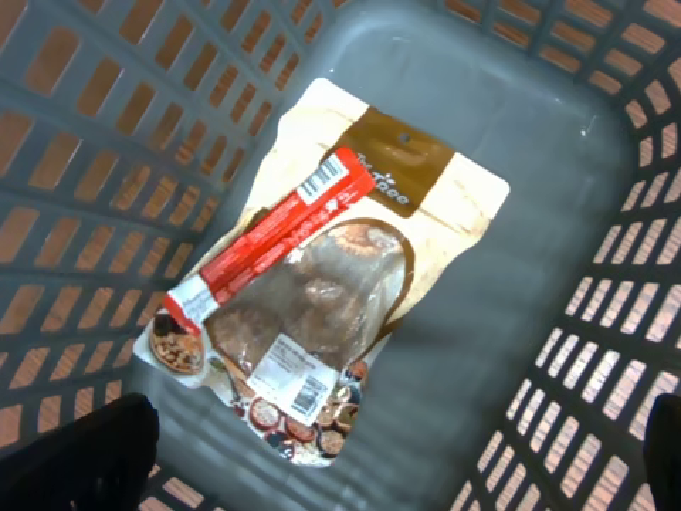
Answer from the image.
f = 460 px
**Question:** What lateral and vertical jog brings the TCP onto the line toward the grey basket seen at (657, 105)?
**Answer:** right by 6.0 inches, then up by 1.4 inches

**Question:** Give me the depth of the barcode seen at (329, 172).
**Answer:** ~11.4 inches

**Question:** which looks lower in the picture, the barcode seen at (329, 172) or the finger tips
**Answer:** the finger tips

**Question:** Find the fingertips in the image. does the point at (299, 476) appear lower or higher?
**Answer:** lower

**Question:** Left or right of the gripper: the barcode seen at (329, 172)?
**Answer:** left

